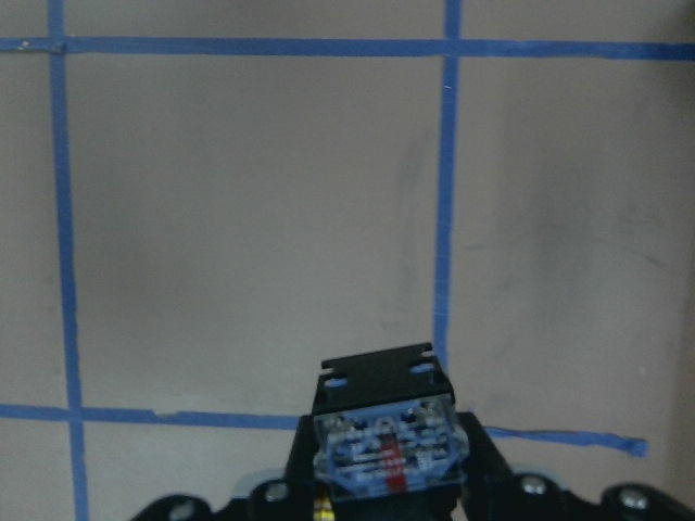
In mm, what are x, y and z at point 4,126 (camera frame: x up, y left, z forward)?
(81, 216, 309)

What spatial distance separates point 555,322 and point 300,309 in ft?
0.536

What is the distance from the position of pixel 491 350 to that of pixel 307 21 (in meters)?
0.234

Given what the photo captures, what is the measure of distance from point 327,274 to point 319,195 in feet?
0.164

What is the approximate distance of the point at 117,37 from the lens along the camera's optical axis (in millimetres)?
304

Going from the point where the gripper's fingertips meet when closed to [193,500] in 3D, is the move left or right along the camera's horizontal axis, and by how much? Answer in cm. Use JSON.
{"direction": "left", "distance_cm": 4.5}

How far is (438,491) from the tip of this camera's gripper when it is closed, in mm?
40

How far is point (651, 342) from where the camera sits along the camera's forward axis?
0.319 meters

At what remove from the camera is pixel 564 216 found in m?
0.311

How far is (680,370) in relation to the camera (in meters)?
0.320

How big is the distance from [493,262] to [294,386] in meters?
0.152

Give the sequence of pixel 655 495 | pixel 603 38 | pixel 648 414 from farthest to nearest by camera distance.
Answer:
pixel 648 414 > pixel 603 38 > pixel 655 495

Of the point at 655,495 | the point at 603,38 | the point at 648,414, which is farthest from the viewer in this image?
the point at 648,414

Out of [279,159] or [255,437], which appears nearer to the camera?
[279,159]

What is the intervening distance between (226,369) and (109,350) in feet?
0.260

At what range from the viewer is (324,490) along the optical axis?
114mm

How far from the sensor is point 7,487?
34.9cm

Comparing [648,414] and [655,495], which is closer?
[655,495]

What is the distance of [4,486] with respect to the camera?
0.348 metres

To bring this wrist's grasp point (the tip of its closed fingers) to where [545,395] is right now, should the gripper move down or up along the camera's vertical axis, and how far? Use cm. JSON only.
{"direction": "down", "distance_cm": 3.0}

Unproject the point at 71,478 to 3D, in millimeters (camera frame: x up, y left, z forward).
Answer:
(-153, 196, 346)

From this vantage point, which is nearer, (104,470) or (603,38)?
(603,38)

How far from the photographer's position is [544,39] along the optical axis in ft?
0.974

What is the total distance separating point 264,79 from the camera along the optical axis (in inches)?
12.00

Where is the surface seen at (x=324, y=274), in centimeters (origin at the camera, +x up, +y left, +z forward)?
(-1.1, 1.9, 32.1)

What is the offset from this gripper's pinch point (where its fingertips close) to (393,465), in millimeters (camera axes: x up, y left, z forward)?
(10, 1, -39)

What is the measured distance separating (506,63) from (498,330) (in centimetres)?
16.4
